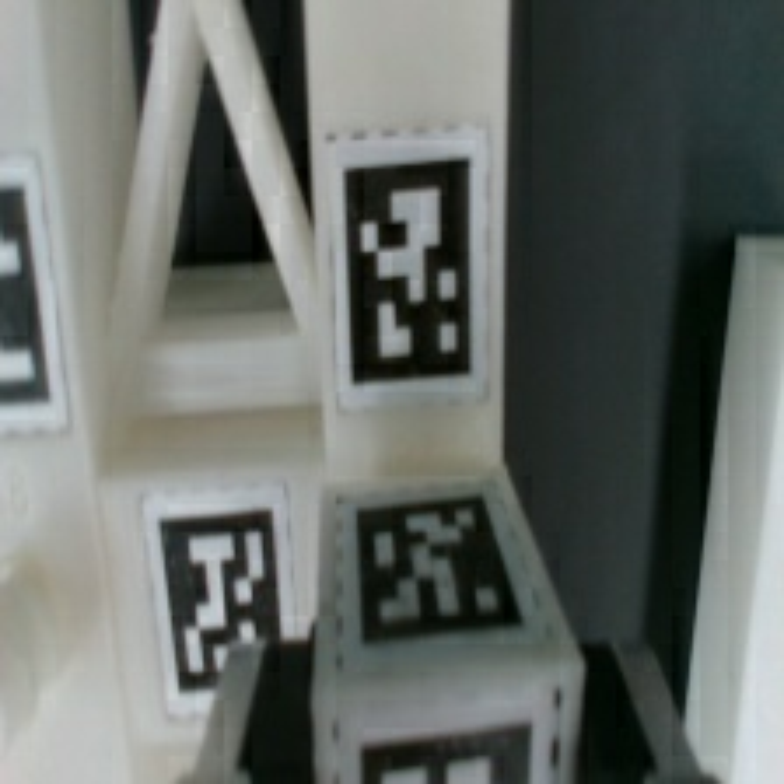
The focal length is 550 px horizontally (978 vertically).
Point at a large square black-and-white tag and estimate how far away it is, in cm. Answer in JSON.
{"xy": [222, 558], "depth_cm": 10.2}
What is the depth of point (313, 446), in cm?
9.9
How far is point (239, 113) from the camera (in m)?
0.099
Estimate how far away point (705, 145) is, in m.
0.185
